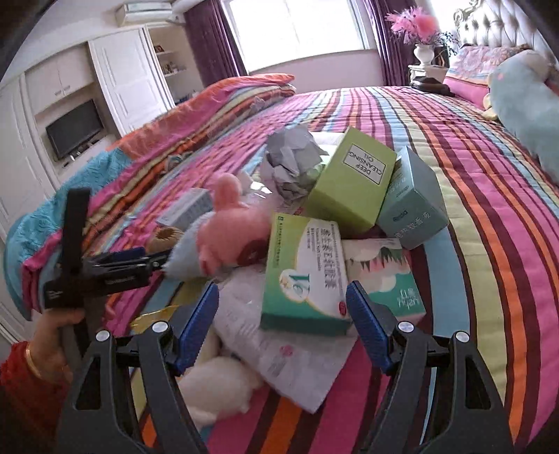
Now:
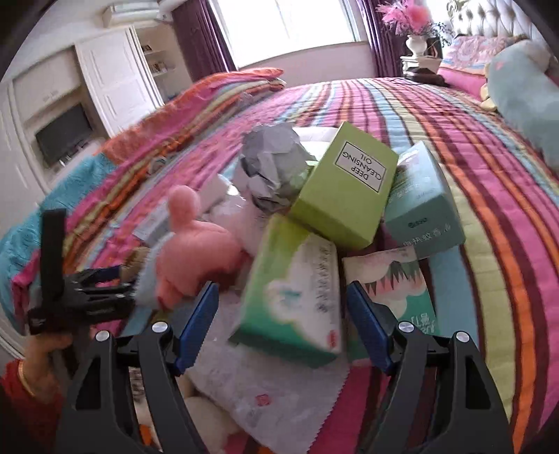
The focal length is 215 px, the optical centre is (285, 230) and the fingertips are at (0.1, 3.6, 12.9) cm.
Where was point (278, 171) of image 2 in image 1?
[297, 163]
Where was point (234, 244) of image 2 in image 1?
[265, 223]
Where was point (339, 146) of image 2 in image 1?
[346, 147]
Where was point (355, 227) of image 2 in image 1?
[361, 212]
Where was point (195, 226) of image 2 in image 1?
[236, 206]
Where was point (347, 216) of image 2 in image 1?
[353, 203]
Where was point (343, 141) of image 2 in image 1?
[350, 143]
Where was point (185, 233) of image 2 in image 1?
[226, 211]
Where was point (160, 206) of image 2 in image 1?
[181, 198]
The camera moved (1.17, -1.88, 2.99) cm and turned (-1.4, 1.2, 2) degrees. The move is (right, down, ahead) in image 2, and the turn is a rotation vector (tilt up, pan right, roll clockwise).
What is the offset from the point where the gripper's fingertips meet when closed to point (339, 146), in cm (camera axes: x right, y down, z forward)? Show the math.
In image 1: (346, 147)
Lens distortion: small
Without the rotation = (346, 147) rotated by (1.4, -1.2, -2) degrees = (339, 139)
Parallax in y = 139 − 146 = -7 px, too small to triangulate
Depth ≈ 14.7 cm
Right of the camera ≈ 4.0 cm
Down from the camera ≈ -6.2 cm
From the fingertips = (right, down, depth) − fingertips = (4.0, -6.2, 14.7) − (0.1, 3.6, 12.9) = (3.9, -9.8, 1.8) cm
Between the fingers? no
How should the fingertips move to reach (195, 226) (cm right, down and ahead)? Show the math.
In image 1: (236, 206)
Lens distortion: too large to triangulate
Depth ≈ 14.0 cm
Right of the camera ≈ -6.3 cm
Down from the camera ≈ -0.2 cm
From the fingertips = (right, down, depth) − fingertips = (-6.3, -0.2, 14.0) − (0.1, 3.6, 12.9) = (-6.4, -3.8, 1.1) cm
Between the fingers? no
